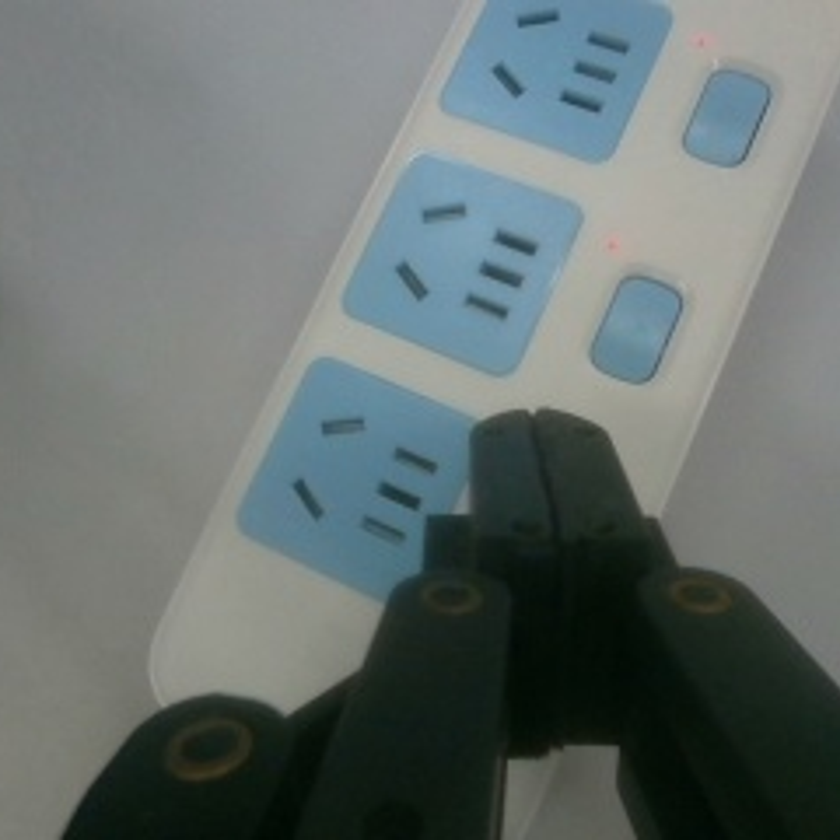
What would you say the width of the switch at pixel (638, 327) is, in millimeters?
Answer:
11 millimeters
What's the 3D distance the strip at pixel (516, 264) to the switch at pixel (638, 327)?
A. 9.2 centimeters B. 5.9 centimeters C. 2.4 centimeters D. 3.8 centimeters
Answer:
C.
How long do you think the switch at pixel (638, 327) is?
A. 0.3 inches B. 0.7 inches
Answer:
B.
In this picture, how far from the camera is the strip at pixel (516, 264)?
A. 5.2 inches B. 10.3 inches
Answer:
A.
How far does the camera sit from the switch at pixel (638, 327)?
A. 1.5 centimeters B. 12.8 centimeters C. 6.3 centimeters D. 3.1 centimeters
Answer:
B.
